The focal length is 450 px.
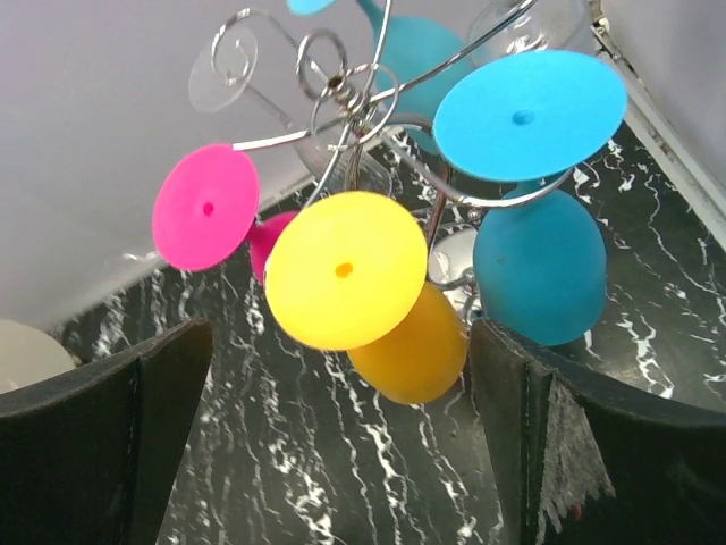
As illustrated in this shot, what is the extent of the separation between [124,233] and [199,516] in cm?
45.3

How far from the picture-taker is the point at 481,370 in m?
0.14

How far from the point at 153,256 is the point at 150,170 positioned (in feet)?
0.64

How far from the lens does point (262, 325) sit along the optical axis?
0.64 meters

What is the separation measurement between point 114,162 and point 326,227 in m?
0.54

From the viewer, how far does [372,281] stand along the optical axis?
0.19m

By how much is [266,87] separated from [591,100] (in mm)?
495

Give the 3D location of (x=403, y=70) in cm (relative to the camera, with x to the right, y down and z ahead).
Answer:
(2.8, -14.4, 31.1)

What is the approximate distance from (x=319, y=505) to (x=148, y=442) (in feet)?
1.54

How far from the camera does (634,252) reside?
0.46 metres

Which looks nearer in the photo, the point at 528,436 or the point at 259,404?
the point at 528,436

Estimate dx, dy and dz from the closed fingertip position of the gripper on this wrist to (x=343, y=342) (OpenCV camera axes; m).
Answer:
(0.000, 0.010, 0.036)

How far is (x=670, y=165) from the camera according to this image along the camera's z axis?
47.4 centimetres

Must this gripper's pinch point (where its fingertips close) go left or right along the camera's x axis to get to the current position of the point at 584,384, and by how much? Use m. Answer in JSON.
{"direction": "right", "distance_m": 0.052}

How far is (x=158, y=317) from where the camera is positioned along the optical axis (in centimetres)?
73.9

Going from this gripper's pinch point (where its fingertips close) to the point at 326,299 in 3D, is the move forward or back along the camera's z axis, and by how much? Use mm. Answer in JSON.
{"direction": "forward", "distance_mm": 48}

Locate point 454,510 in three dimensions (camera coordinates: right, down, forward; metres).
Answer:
(0.092, 0.237, 0.449)

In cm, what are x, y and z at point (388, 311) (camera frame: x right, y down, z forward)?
(1.0, 1.4, 18.5)

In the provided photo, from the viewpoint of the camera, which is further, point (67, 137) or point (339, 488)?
point (67, 137)

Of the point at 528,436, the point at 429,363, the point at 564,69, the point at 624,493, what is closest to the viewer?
the point at 624,493

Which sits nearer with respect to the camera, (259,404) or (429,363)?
(429,363)

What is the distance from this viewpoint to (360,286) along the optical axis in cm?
19.5

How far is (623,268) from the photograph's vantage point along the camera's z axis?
0.46 metres

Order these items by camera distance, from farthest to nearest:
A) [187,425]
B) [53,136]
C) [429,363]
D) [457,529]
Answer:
[53,136] → [457,529] → [429,363] → [187,425]

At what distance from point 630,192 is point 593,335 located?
0.16 meters

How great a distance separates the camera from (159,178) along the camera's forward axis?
66.0 centimetres

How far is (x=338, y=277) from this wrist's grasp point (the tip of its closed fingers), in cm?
5.5
